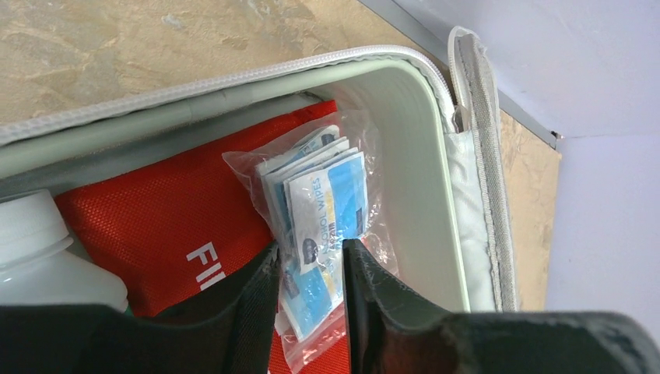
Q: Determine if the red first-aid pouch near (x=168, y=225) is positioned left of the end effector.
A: yes
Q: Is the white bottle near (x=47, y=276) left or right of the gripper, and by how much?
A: left: 7.4 centimetres
